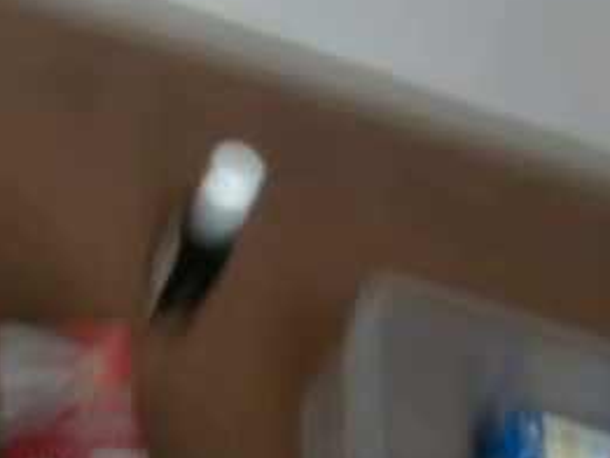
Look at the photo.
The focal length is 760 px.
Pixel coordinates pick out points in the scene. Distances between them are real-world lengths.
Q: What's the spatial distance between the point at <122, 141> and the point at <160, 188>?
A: 4.7 cm
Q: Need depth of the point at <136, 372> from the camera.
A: 42.9 cm
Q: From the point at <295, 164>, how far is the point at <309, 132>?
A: 4.7 cm
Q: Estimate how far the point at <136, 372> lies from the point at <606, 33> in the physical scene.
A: 49.3 cm
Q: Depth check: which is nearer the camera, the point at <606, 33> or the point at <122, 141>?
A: The point at <122, 141>
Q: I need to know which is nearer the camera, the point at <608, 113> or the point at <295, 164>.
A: The point at <295, 164>
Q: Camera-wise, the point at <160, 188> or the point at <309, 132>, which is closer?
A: The point at <160, 188>
